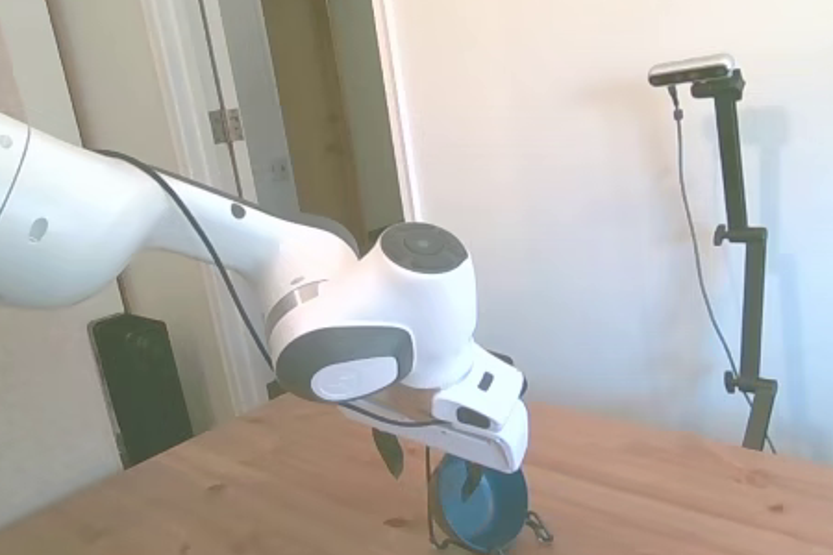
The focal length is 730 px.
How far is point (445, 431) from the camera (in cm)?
70.7
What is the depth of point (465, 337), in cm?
61.6
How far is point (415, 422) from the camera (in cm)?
71.7
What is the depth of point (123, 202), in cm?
46.2
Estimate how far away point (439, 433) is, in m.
0.71
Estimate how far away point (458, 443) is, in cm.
71.0
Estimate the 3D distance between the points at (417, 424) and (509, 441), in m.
0.10
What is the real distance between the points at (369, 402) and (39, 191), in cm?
38.4
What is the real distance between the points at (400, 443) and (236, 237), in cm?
30.8
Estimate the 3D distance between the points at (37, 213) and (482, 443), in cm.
42.7
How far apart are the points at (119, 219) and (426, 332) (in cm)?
24.1
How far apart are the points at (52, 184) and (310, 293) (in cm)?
20.6
